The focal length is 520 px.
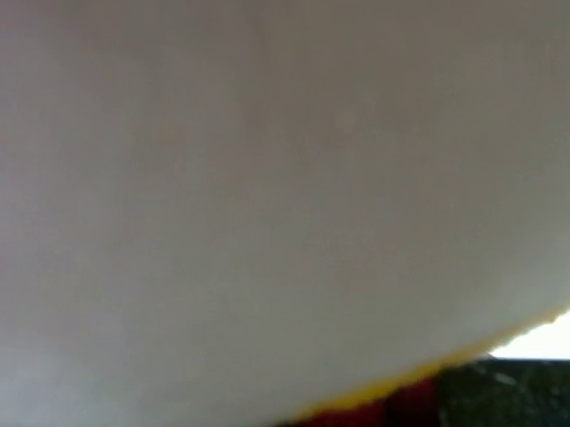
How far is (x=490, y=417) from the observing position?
0.031 meters

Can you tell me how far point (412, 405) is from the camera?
0.103ft

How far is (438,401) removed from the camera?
0.108 ft

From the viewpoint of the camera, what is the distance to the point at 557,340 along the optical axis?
449mm
